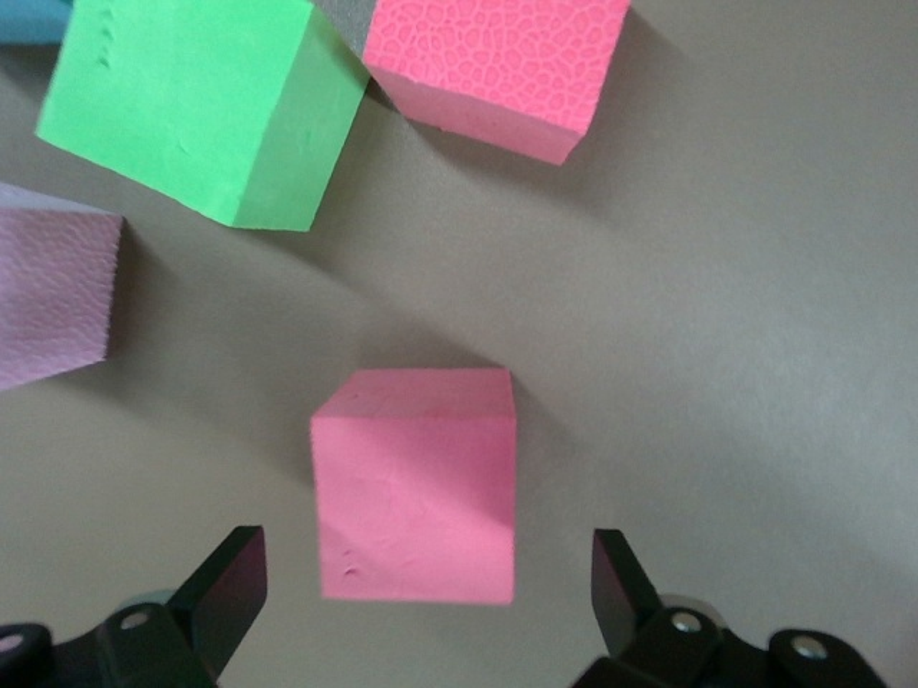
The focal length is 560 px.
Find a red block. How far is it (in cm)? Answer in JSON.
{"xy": [416, 485], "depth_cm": 16.1}
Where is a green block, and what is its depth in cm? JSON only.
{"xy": [188, 108], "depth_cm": 14.7}
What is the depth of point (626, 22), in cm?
18.7
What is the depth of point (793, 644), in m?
0.096
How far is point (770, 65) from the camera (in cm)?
18.7
